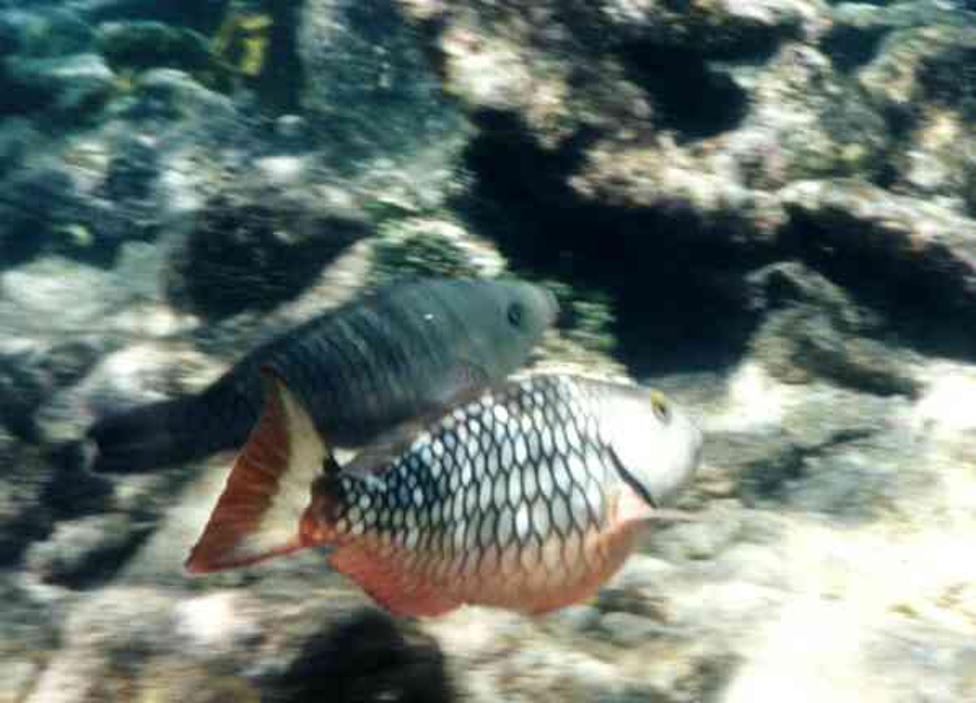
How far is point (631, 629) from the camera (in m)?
2.449
